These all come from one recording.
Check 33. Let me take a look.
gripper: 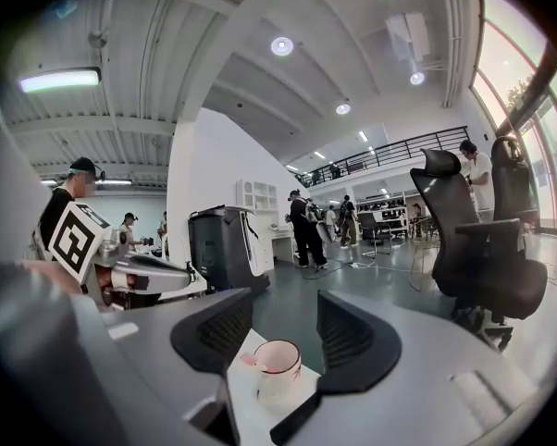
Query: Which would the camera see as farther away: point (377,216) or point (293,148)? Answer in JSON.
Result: {"answer": "point (293,148)"}
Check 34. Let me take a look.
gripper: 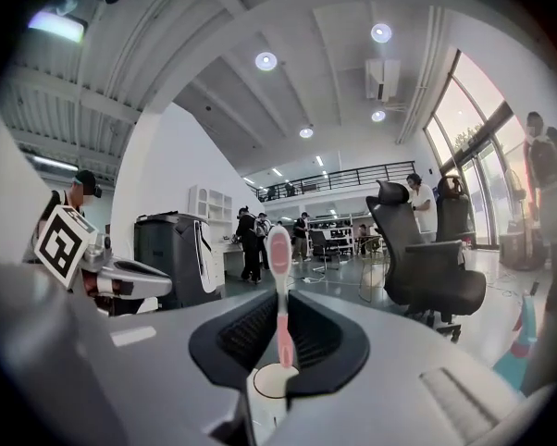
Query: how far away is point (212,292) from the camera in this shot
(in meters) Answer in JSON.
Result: {"answer_m": 1.36}
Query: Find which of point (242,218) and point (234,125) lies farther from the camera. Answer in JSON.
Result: {"answer": "point (234,125)"}
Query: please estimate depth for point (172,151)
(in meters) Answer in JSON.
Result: {"answer_m": 2.07}
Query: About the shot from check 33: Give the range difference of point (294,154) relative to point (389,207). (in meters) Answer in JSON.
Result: {"answer_m": 2.27}
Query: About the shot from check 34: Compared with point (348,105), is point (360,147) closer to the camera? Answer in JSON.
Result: {"answer": false}
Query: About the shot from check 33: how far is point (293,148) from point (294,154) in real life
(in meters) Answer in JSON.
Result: {"answer_m": 0.31}
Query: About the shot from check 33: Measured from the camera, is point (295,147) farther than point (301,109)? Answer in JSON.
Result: {"answer": true}
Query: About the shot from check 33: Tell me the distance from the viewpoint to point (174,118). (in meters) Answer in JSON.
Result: {"answer_m": 1.59}
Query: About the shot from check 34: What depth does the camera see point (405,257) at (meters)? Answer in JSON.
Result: {"answer_m": 0.63}
